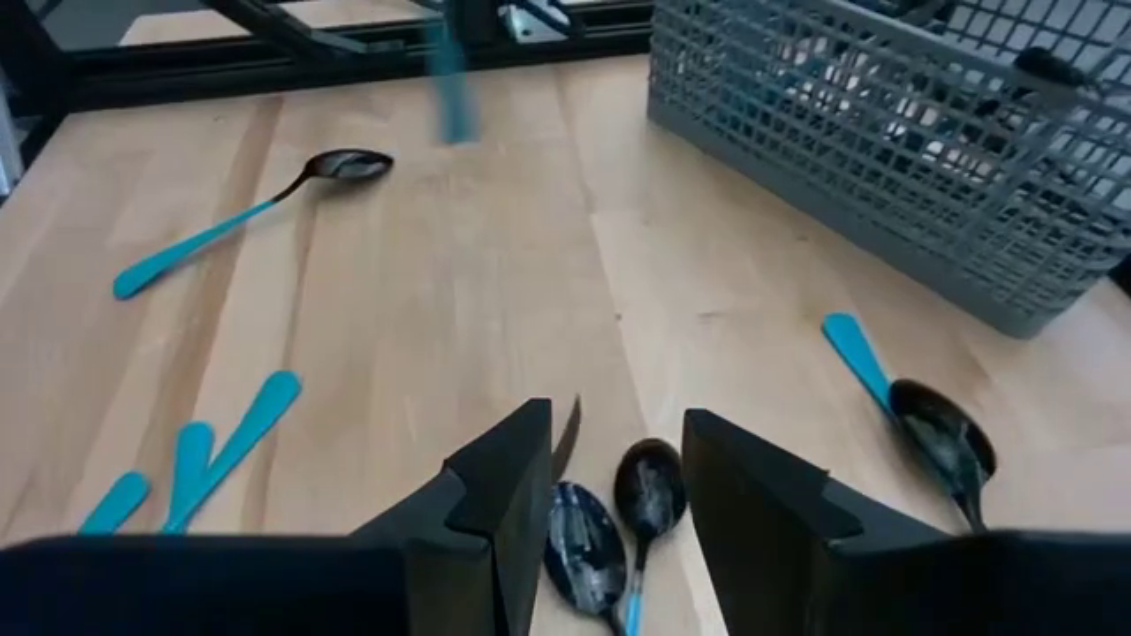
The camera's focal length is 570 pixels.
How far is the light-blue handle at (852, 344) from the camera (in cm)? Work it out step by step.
Actual size ≈ 5.3 cm
Endpoints: (831, 315), (888, 394)
Size in pixels = √((888 − 831)² + (394 − 315)²) = 97 px
Depth = focal length × actual size / size in pixels = 570 × 5.3 / 97 = 31.1 cm
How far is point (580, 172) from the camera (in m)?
0.421
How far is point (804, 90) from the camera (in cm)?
34.2
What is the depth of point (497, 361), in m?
0.318
